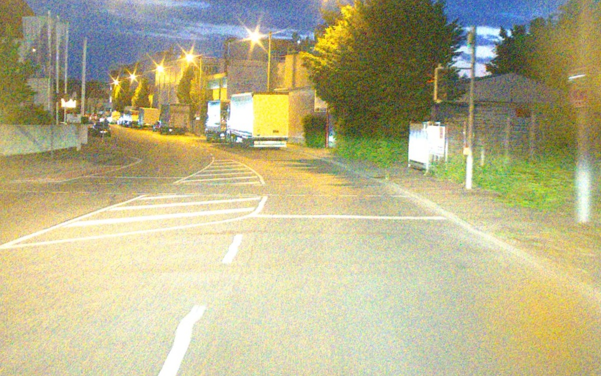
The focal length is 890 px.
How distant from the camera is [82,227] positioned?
15.0 meters

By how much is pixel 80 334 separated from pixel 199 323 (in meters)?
0.98

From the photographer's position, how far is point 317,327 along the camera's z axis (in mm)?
7377

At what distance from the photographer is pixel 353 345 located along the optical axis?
22.3 feet

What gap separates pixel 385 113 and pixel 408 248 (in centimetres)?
2706

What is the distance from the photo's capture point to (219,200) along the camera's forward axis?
70.9ft

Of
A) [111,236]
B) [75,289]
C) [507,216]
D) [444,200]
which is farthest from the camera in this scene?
[444,200]

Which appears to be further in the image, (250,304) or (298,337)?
(250,304)

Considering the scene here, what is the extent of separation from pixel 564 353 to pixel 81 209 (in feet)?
45.4

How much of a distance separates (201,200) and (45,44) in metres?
26.4

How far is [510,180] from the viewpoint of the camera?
2120cm

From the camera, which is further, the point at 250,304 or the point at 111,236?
the point at 111,236

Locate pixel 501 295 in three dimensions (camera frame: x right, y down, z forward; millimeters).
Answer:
(2047, 1035, 9095)

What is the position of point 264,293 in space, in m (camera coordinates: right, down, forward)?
(-0.36, 1.00, 8.93)

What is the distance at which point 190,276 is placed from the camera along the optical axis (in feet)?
32.7

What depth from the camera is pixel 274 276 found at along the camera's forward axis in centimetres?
1009

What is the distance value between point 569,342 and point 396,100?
32149mm

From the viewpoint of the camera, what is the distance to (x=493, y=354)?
6502mm

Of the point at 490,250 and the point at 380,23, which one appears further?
the point at 380,23

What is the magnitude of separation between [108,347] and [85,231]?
320 inches

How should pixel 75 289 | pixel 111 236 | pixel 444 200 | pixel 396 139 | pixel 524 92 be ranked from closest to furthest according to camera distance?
pixel 75 289 → pixel 111 236 → pixel 444 200 → pixel 396 139 → pixel 524 92

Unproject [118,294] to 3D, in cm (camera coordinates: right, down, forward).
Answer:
(-177, 98, 875)

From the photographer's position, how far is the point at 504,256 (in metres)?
12.0
